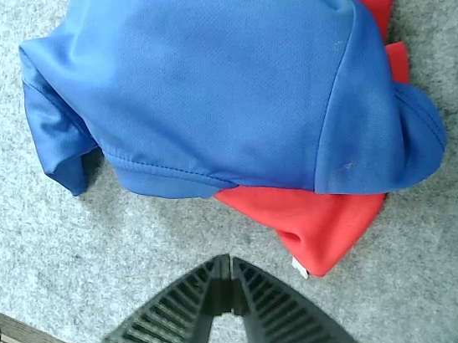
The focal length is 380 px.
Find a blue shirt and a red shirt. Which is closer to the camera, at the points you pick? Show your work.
Blue shirt: at (228, 93), depth ≈ 19.8 cm
Red shirt: at (327, 226), depth ≈ 23.6 cm
Depths: 19.8 < 23.6
Closer: blue shirt
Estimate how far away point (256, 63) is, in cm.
18.8
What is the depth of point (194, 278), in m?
0.116
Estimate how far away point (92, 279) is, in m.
0.325
